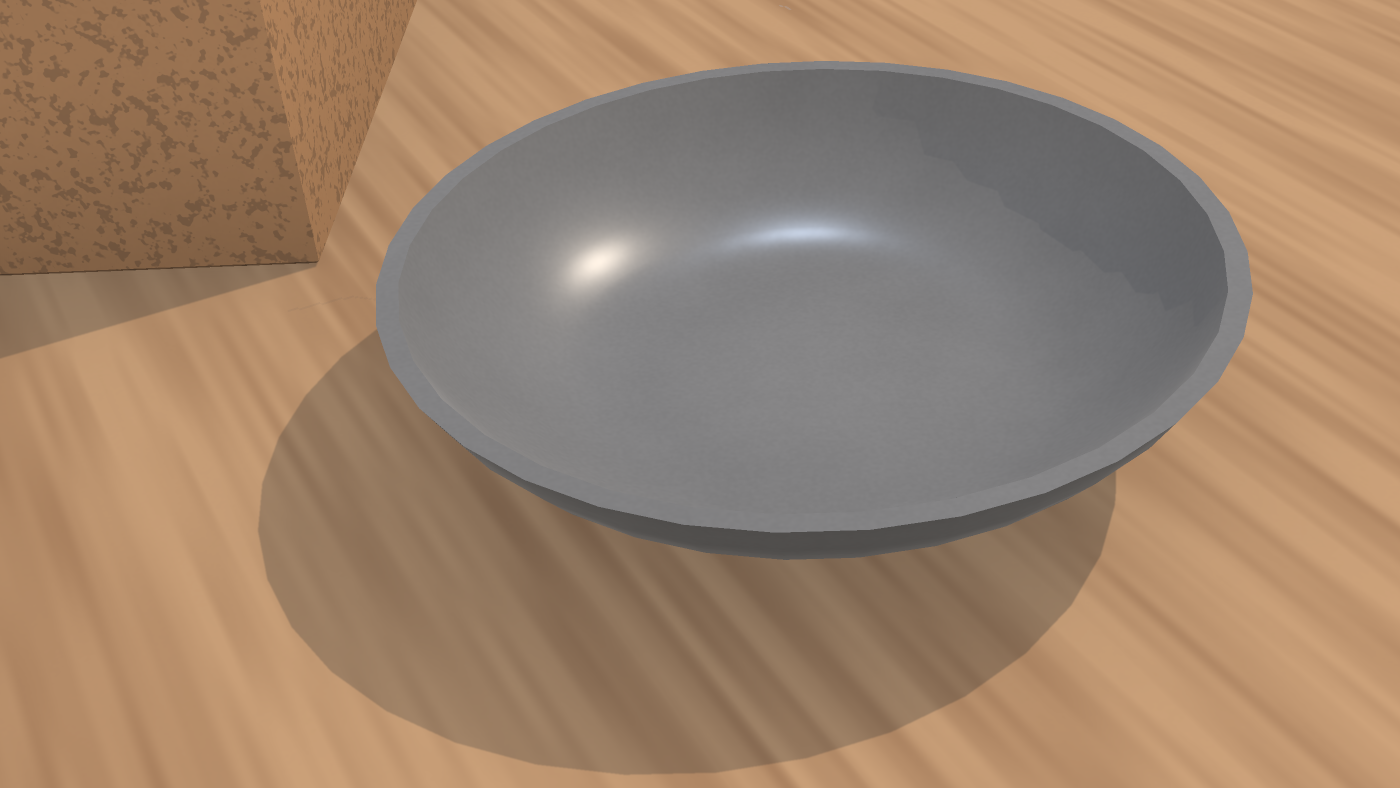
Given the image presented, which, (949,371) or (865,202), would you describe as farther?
(865,202)

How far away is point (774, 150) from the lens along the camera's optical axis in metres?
0.268

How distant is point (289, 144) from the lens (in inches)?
10.30

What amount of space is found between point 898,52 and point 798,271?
8.9 cm

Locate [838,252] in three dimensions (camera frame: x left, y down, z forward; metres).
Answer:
(-0.022, -0.022, 0.260)

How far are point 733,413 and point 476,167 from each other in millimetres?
55

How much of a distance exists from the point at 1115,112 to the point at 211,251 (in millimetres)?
162

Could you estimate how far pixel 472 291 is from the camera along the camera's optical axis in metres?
0.237

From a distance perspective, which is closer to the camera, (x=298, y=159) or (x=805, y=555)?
(x=805, y=555)

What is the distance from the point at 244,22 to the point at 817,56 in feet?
0.400

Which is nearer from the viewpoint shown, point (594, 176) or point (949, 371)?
point (949, 371)

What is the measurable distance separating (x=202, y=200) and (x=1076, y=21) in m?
0.176

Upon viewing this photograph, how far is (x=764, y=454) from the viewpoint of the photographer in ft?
0.727

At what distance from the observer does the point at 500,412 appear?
0.219 metres

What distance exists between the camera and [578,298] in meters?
0.250

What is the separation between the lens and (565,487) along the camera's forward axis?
0.185 m

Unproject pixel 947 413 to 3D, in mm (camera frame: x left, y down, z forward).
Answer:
(-34, 3, 227)

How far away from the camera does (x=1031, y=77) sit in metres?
0.316

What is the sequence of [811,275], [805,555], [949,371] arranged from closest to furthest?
[805,555]
[949,371]
[811,275]

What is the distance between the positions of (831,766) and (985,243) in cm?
10.0

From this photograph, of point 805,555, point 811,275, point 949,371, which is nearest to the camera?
point 805,555

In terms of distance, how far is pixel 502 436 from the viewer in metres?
0.212

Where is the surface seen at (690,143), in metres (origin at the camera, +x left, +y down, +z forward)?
(0.002, -0.040, 0.266)
